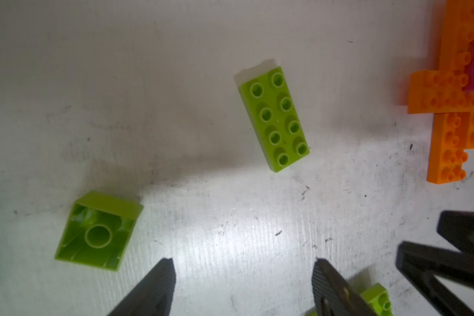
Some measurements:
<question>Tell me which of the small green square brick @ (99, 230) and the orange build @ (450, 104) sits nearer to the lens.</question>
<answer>the small green square brick</answer>
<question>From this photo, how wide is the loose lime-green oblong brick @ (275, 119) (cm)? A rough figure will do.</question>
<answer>approx. 3 centimetres</answer>
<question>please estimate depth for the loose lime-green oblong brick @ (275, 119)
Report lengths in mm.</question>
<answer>approx. 137 millimetres</answer>
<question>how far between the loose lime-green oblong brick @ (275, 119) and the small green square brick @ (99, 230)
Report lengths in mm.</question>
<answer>approx. 124 millimetres</answer>
